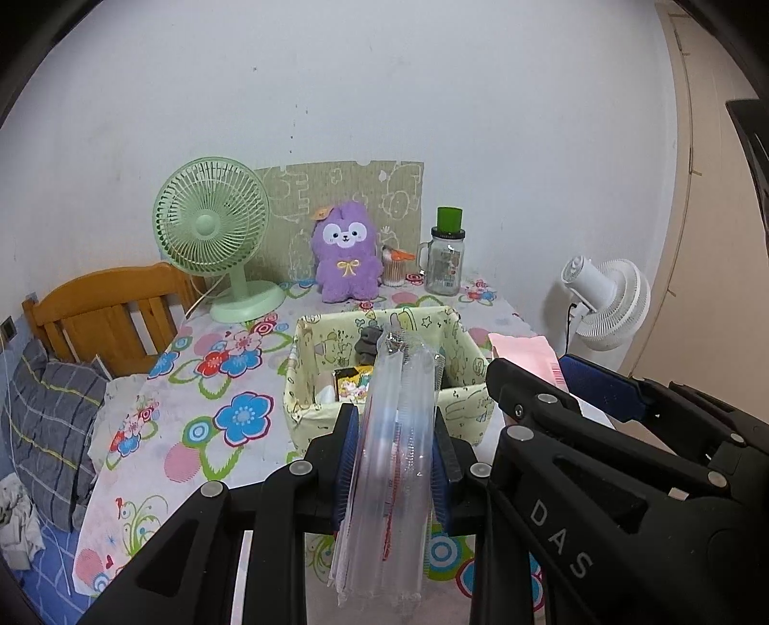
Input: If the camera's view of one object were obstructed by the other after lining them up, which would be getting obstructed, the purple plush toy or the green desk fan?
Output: the purple plush toy
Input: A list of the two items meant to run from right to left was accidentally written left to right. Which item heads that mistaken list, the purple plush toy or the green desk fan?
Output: the green desk fan
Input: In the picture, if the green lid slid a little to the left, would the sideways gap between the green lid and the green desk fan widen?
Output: no
